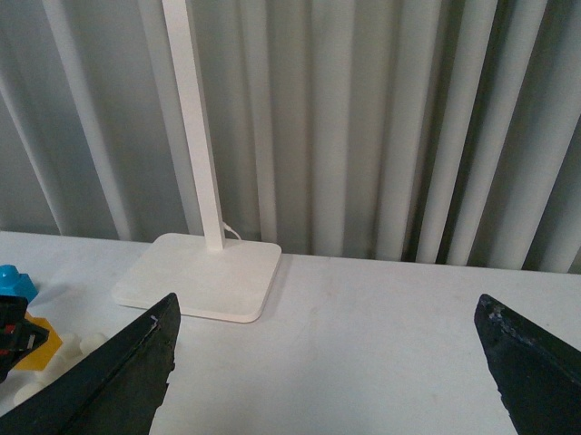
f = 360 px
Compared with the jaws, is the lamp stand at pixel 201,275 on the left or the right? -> Left
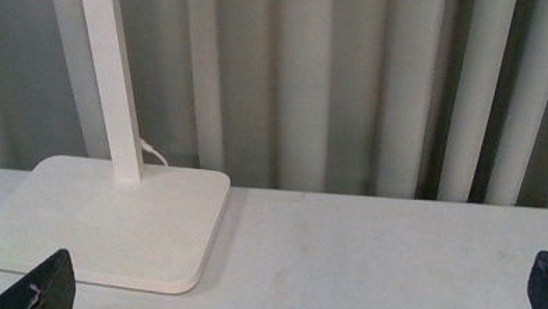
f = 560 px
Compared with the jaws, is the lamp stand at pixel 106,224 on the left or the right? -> Left
